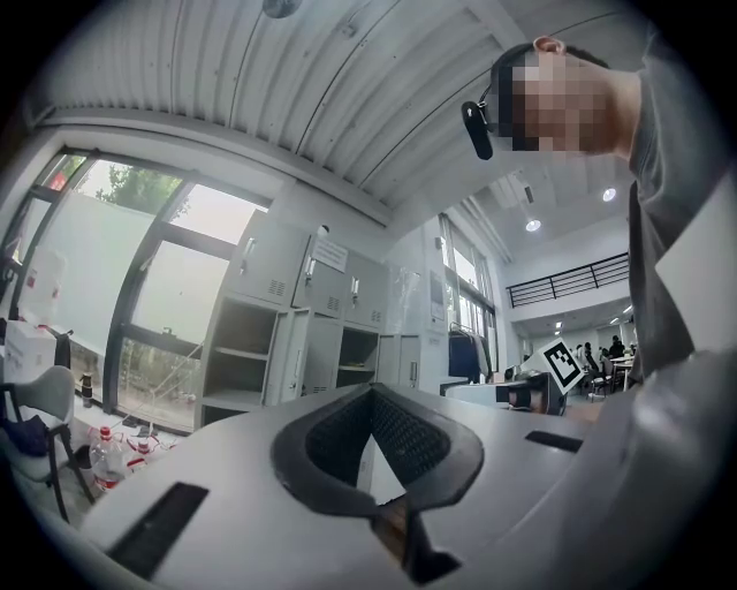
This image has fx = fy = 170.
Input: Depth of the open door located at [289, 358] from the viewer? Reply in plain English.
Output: The open door located at [289, 358] appears at a camera distance of 60cm.
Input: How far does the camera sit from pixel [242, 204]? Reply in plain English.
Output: Pixel [242, 204] is at a depth of 138cm.
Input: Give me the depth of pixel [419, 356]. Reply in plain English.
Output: The estimated depth of pixel [419, 356] from the camera is 88cm.
